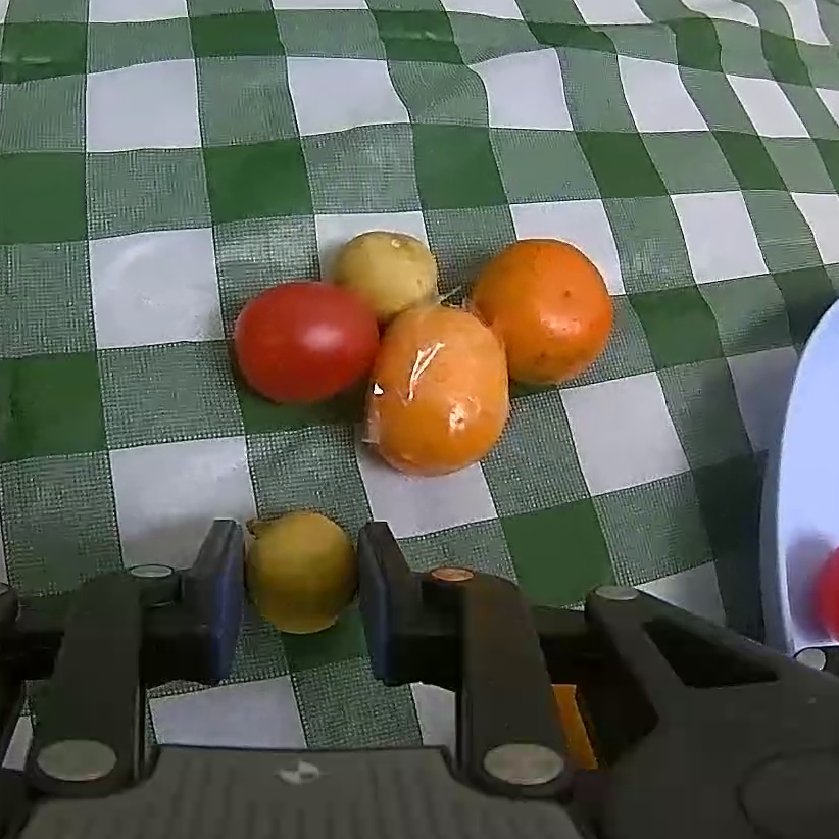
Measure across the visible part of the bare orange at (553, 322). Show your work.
True span ≈ 3.8 cm
Endpoints: (510, 245), (582, 372)
Span in pixels = √((582 - 510)² + (372 - 245)²) = 146 px
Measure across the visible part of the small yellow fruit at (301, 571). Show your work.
True span ≈ 2.4 cm
Endpoints: (301, 510), (301, 635)
Span in pixels = 635 - 510 = 125 px
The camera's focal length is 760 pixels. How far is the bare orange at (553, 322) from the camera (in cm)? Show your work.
Depth = focal length · true span / span in pixels = 760 · 3.8 / 146 = 19.8 cm
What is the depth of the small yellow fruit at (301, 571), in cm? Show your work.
Depth = focal length · true span / span in pixels = 760 · 2.4 / 125 = 14.6 cm
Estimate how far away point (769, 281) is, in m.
0.220
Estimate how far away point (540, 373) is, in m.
0.187
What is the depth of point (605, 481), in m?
0.192
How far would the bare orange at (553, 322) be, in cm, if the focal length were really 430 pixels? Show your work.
Depth = focal length · true span / span in pixels = 430 · 3.8 / 146 = 11.2 cm
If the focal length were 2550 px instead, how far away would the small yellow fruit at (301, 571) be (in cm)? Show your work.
Depth = focal length · true span / span in pixels = 2550 · 2.4 / 125 = 49.0 cm
